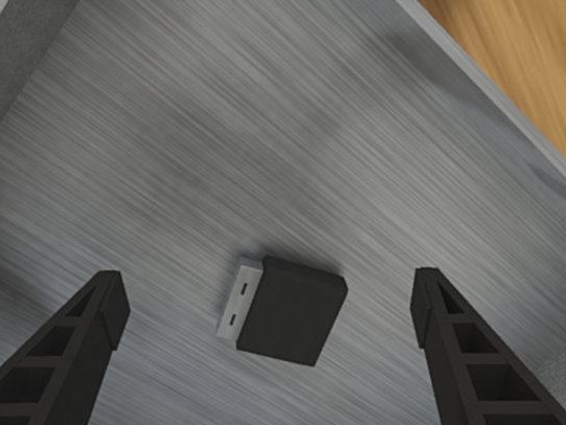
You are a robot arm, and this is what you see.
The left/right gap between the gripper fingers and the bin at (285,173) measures 0.4 cm to the right.
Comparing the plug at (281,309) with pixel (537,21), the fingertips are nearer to the plug at (281,309).
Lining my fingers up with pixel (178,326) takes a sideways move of 3.9 cm to the left.
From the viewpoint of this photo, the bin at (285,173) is 19.5 cm away.
